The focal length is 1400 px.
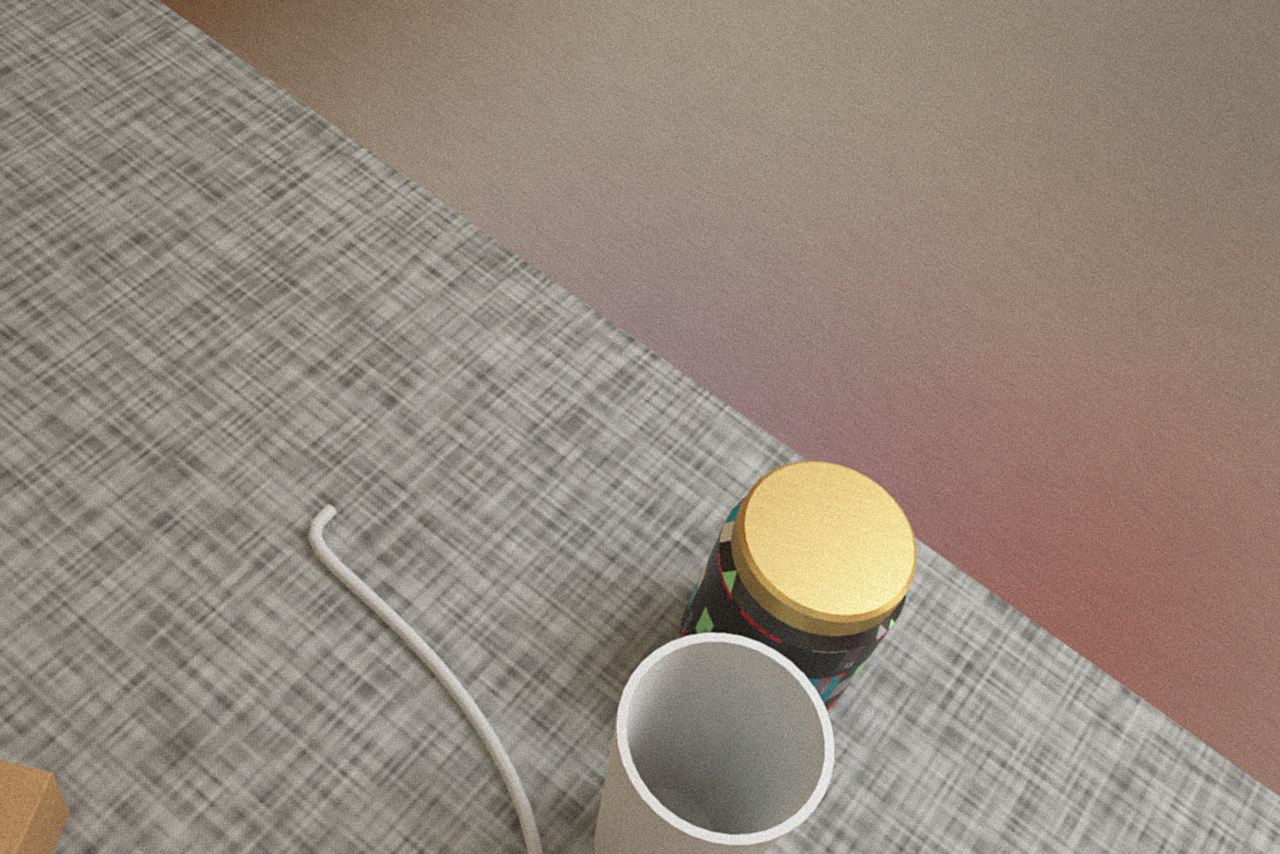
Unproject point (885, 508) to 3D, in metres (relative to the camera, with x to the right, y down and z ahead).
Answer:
(0.092, 0.030, 0.524)

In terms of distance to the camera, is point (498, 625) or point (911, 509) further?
point (911, 509)

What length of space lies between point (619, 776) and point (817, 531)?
12.3cm

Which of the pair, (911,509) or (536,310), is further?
(911,509)

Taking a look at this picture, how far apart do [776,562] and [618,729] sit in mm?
96

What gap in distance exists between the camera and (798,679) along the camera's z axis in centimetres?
46.1

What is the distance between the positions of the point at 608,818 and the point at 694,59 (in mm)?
1798

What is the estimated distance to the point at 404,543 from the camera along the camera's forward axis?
589mm

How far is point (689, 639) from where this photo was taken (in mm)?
462

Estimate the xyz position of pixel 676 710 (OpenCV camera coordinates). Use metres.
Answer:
(0.013, 0.100, 0.497)

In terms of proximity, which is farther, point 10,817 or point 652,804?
point 10,817

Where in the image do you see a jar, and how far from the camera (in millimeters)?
(809,571), 502 millimeters

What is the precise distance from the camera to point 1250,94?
7.708ft

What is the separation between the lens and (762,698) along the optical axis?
480 millimetres

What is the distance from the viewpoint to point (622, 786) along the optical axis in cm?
44.4

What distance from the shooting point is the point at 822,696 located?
546 millimetres

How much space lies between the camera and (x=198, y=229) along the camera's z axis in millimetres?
663

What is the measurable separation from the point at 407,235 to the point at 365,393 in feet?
0.320
